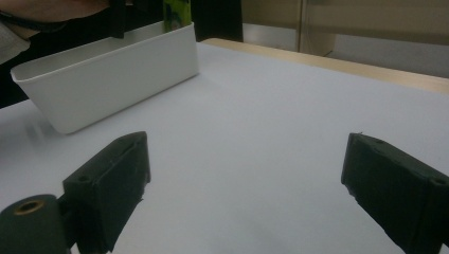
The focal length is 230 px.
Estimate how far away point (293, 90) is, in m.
0.364
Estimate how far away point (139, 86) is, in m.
0.378
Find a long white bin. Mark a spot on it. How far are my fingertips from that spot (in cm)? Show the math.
Where the fingertips would meet: at (242, 144), depth ≈ 11.2 cm
Long white bin: at (82, 83), depth ≈ 32.0 cm
Forward = object depth - fingertip depth = 32.0 - 11.2 = 20.8 cm
Right of the fingertips ≈ -20.8 cm
Down from the fingertips ≈ -7.1 cm
Straight-line distance = √(forward² + right² + down²) = √(20.8² + (-20.8)² + (-7.1)²) = 30.3 cm
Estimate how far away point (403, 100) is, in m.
0.304
